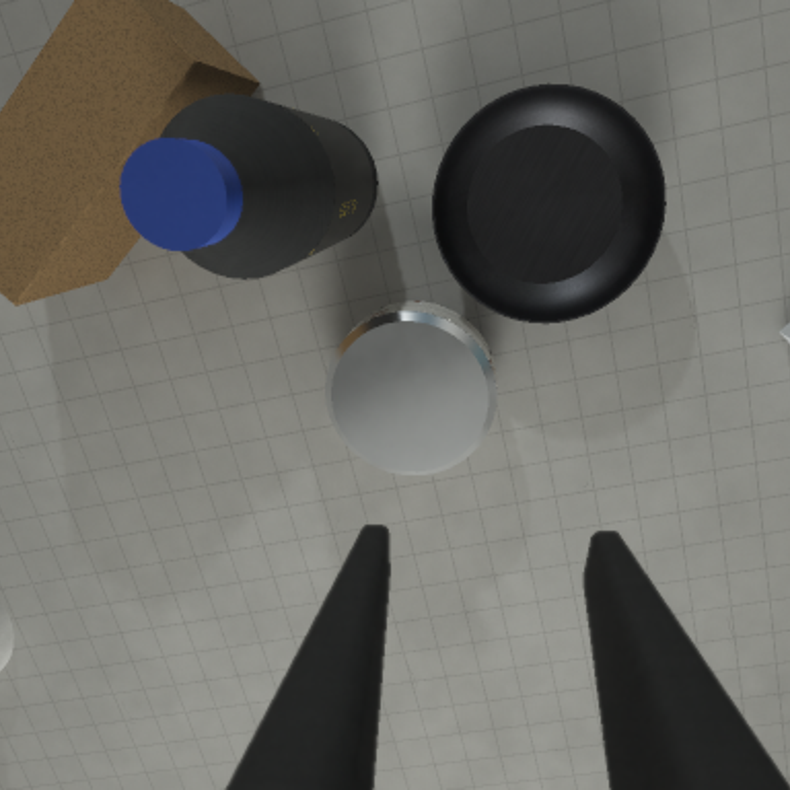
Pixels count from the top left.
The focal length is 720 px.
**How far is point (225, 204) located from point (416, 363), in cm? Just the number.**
15.9

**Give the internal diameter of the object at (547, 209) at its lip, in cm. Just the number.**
10.2

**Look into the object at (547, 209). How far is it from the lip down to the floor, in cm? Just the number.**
2.3

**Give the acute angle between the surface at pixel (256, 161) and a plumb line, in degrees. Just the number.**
28

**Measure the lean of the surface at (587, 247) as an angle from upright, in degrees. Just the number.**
90

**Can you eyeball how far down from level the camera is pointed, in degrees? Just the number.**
71

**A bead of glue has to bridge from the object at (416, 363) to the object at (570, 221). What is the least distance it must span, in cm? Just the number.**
1.5

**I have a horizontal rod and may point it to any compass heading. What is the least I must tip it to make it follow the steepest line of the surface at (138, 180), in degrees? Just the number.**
0

